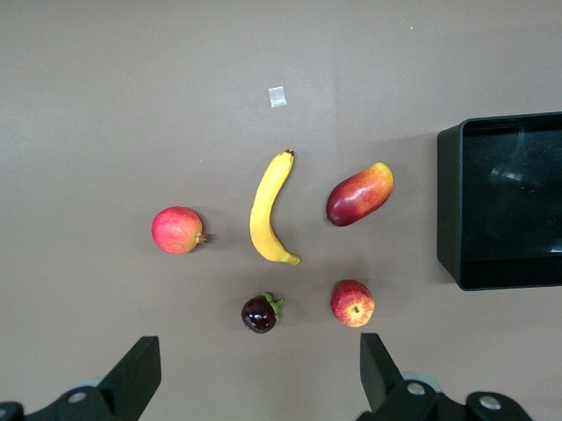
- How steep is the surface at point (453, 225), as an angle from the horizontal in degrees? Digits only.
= 87
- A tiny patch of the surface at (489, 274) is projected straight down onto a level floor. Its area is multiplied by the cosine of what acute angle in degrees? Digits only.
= 88
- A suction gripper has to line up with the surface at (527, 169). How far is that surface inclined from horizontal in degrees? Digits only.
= 0
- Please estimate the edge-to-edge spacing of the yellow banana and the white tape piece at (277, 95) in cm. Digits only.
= 7.0
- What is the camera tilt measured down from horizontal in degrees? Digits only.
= 80
